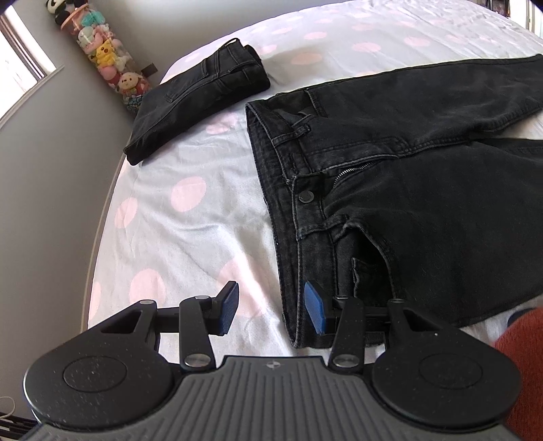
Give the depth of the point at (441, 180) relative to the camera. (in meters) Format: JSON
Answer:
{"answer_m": 0.221}
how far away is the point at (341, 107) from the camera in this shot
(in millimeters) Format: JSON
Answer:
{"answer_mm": 328}
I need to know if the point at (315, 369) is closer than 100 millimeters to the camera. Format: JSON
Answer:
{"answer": true}
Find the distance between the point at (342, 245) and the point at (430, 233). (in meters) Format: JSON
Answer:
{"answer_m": 0.087}
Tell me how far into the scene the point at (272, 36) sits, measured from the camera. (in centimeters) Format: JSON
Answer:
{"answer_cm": 66.0}
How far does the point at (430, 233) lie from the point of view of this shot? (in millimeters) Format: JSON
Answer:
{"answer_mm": 201}
